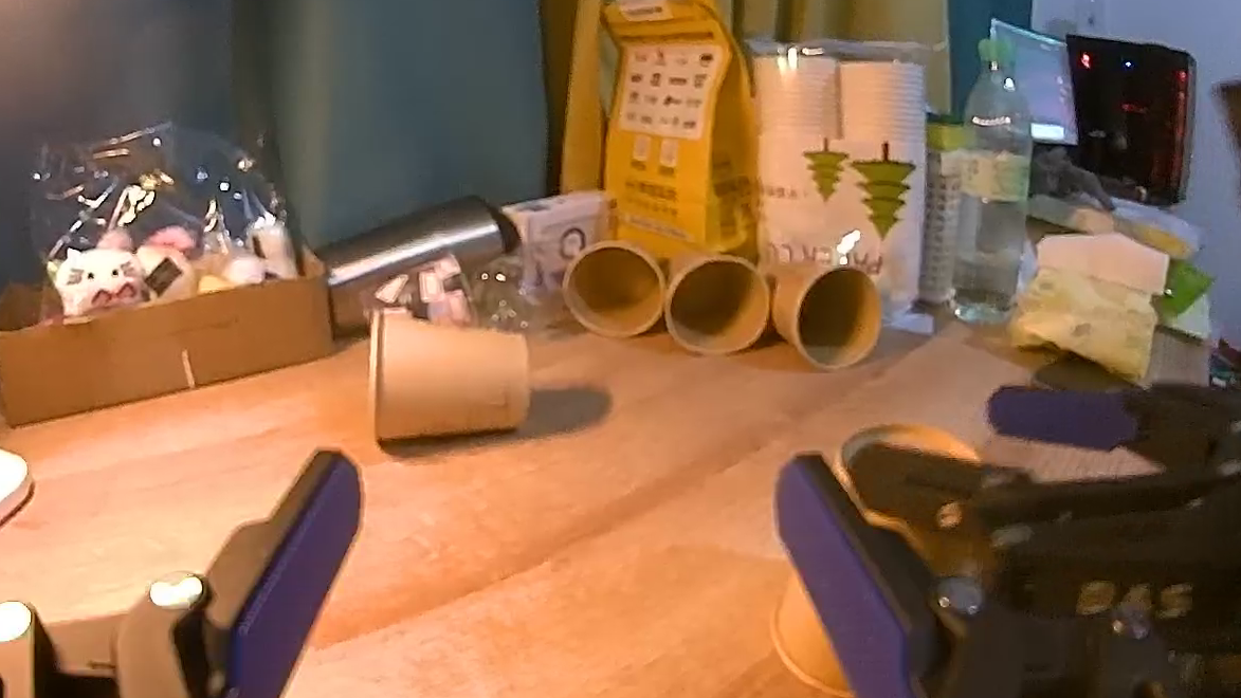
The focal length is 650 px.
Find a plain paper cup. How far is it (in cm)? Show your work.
Pixel: (436, 378)
Opposite edges: (370, 375), (529, 375)
Size in the image = 529 − 370 = 159 px
Physical size ≈ 8.1 cm
Distance = focal length × physical size / size in the image = 650 × 8.1 / 159 = 33.1 cm
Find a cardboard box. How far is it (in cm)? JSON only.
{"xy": [200, 340], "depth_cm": 39.1}
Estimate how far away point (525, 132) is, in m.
0.594
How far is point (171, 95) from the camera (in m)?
0.421
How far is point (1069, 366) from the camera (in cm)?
35.5
